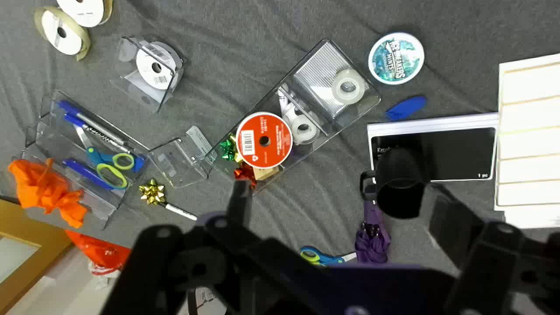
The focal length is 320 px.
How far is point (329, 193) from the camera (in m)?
0.689
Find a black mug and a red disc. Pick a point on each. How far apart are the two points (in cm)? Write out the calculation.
Black mug: pixel (399, 174), depth ≈ 48.6 cm
Red disc: pixel (263, 136), depth ≈ 57.0 cm
Gap in the image plane ≈ 22.0 cm
Depth gap = 57.0 - 48.6 = 8.4 cm
Distance = √(gap in the image plane² + depth gap²) = √(22.0² + 8.4²) = 23.5 cm
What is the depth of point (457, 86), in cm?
51.0
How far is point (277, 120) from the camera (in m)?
0.564
